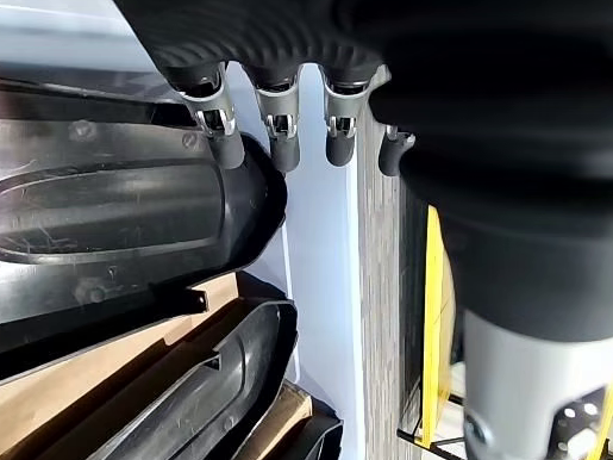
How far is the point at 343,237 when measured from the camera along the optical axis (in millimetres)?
413

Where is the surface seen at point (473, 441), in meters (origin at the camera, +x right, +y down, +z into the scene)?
(0.032, 0.041, 0.072)

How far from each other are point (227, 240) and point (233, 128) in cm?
22.8

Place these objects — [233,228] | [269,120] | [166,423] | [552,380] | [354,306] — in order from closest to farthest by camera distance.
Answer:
[552,380]
[269,120]
[166,423]
[233,228]
[354,306]

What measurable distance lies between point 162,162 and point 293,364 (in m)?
0.308

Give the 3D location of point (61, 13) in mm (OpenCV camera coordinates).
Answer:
(-103, -91, 159)

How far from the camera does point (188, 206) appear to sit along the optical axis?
0.321 metres

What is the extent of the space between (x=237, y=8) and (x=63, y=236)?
0.221m

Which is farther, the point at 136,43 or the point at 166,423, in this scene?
the point at 166,423

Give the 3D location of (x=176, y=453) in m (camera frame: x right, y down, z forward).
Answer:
(-0.114, 0.197, 0.324)

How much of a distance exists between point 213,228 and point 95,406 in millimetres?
167

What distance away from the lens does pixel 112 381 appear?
27.6cm

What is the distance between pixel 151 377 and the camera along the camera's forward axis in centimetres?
27.7

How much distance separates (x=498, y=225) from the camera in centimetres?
5.4

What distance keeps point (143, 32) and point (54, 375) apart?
0.246 metres

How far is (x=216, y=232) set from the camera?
353 mm

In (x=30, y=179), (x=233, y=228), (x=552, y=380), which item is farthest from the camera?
(x=233, y=228)

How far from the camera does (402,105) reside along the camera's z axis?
62mm

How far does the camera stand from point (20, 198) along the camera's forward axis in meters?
0.214

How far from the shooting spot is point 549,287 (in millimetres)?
53

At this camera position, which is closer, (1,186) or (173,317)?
(1,186)

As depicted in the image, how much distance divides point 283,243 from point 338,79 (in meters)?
0.322

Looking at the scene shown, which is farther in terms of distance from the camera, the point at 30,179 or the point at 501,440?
the point at 30,179
